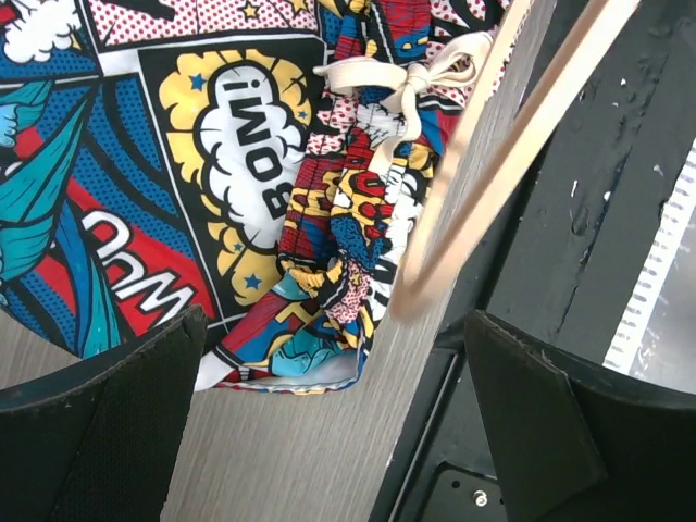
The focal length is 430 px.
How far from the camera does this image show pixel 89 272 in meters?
0.268

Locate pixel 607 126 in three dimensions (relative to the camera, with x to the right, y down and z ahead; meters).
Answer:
(0.197, -0.104, 0.322)

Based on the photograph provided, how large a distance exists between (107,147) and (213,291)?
11.1 cm

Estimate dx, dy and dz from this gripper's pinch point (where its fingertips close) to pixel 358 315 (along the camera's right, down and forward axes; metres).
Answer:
(0.009, 0.014, 0.110)

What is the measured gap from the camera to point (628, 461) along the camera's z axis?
0.219 feet

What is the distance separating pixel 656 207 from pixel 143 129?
1.218 feet

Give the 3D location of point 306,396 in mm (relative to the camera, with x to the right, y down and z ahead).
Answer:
(-31, 98, 314)

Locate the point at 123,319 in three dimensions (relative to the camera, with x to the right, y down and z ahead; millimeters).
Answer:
(-147, 36, 277)

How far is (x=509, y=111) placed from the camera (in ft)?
1.040

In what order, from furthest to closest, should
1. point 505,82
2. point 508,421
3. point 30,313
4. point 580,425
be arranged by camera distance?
1. point 505,82
2. point 30,313
3. point 508,421
4. point 580,425

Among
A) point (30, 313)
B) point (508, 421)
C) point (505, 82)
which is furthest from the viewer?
point (505, 82)

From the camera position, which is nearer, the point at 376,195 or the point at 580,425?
the point at 580,425

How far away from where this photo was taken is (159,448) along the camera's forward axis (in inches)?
4.34

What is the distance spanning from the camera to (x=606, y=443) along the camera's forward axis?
0.072 meters

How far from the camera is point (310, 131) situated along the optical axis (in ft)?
0.974

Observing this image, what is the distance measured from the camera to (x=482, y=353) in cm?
13.3

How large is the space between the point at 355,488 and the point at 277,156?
0.251 meters

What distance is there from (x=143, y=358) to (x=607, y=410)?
3.82 inches

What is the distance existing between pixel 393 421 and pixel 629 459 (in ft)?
0.884

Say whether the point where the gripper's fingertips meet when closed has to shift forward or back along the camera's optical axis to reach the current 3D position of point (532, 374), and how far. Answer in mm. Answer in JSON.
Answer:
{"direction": "back", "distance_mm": 50}

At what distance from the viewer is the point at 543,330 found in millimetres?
324

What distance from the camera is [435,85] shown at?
0.289 metres

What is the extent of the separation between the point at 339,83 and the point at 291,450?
10.09 inches

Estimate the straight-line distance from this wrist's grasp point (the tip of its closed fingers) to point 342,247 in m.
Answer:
0.100

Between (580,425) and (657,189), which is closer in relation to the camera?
(580,425)

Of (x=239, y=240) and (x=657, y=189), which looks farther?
(x=657, y=189)

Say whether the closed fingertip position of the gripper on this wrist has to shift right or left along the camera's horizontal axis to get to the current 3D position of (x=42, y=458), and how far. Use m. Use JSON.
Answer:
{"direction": "left", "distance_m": 0.045}
